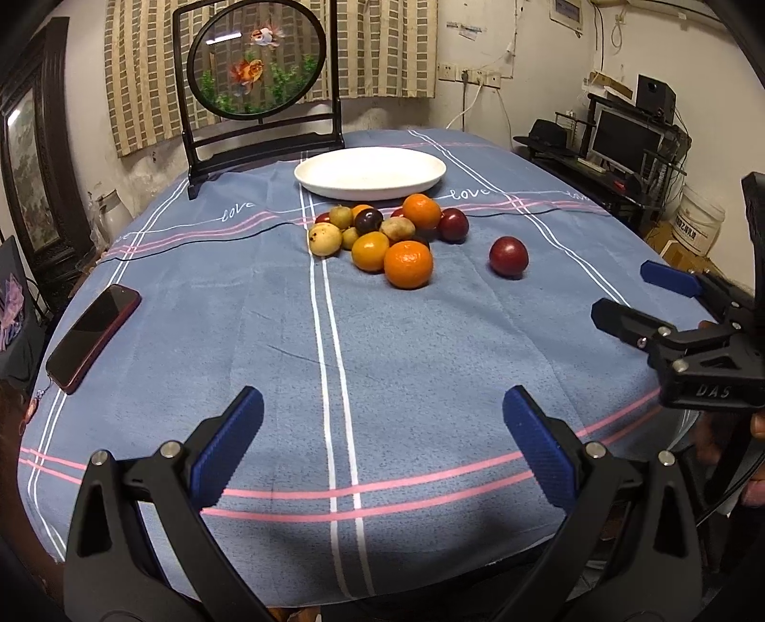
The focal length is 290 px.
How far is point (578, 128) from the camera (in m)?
1.152
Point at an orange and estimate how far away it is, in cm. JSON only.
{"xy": [407, 266], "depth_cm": 25.6}
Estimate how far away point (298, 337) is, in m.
0.227
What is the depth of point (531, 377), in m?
0.189
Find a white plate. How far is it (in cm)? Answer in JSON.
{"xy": [362, 173], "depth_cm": 49.5}
